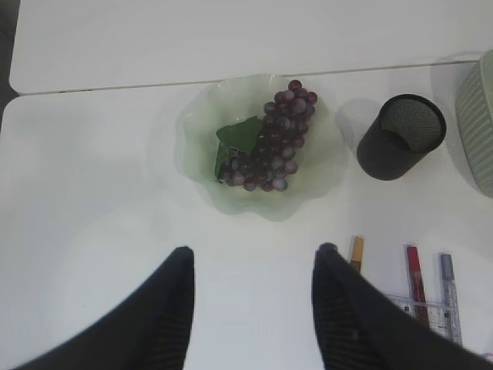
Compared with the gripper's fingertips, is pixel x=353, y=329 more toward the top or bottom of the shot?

bottom

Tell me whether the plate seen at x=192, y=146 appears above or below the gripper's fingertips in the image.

above

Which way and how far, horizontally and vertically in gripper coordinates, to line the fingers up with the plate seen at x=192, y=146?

8.0 centimeters to the left, then 8.0 centimeters down

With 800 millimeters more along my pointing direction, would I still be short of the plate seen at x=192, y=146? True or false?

false

